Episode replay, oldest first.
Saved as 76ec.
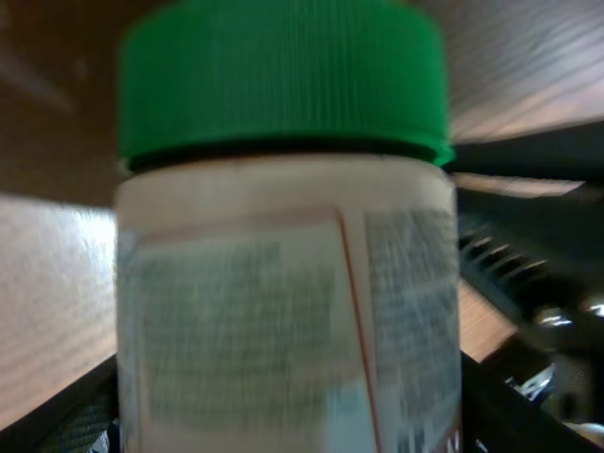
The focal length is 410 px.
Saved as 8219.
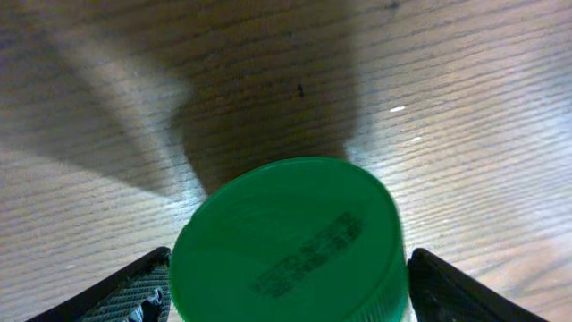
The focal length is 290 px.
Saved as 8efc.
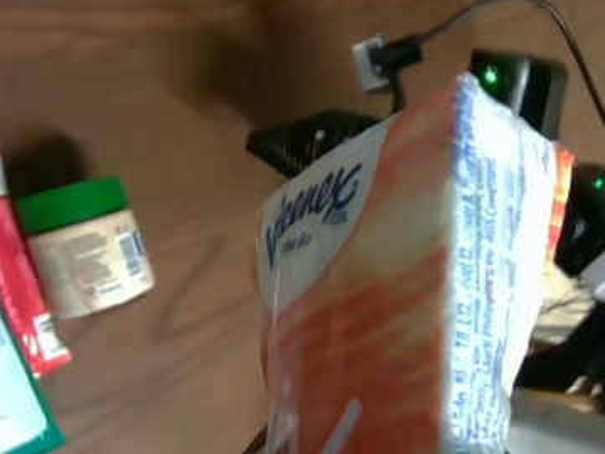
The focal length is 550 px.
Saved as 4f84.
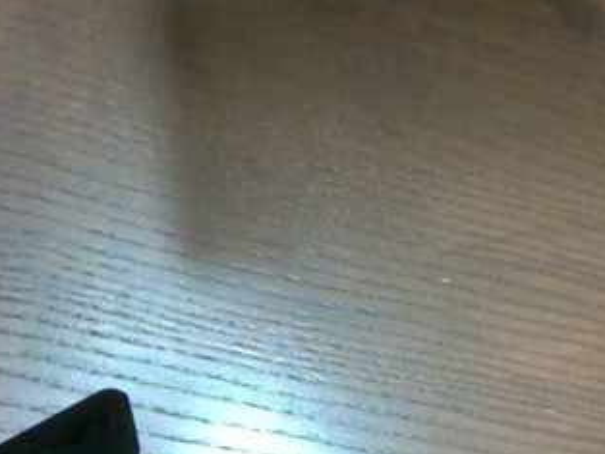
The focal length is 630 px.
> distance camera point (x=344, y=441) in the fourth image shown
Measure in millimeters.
195
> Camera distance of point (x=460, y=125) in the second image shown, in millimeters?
119
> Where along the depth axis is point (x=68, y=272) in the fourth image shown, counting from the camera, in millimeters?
183
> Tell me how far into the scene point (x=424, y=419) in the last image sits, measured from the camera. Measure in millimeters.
195
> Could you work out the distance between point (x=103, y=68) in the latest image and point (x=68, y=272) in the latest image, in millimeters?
56
